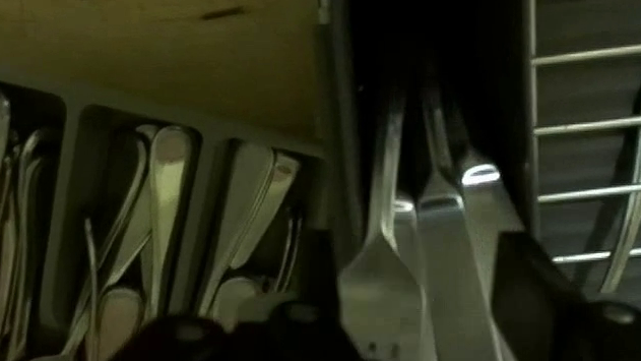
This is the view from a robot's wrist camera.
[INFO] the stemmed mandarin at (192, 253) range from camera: Stemmed mandarin not found.
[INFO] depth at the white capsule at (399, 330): White capsule not found.
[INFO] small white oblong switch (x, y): No small white oblong switch in view.
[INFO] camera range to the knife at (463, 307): 20 cm.
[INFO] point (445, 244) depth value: 21 cm.
